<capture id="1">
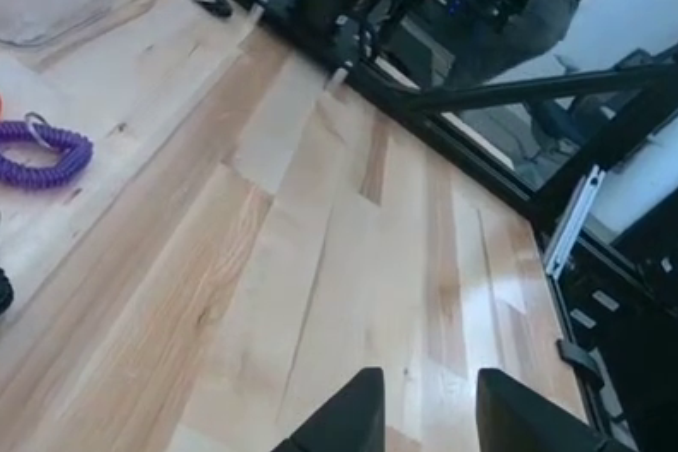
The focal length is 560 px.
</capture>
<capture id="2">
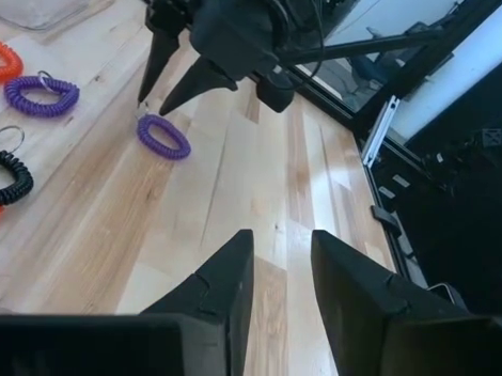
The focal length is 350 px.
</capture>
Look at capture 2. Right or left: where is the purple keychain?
Left.
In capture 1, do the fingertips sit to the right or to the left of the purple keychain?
Right.
